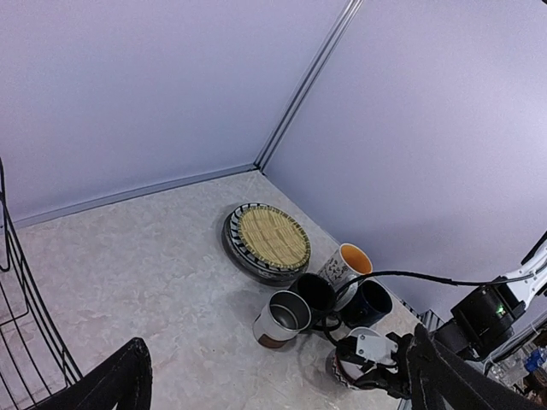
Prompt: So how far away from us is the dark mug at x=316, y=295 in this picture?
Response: 55.7 cm

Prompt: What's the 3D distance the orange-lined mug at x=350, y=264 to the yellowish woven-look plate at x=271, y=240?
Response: 18.3 cm

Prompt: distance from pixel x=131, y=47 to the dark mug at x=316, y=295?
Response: 54.2 cm

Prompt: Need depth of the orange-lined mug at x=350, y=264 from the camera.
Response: 63.0 cm

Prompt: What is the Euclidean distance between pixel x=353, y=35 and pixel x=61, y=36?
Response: 74.3 cm

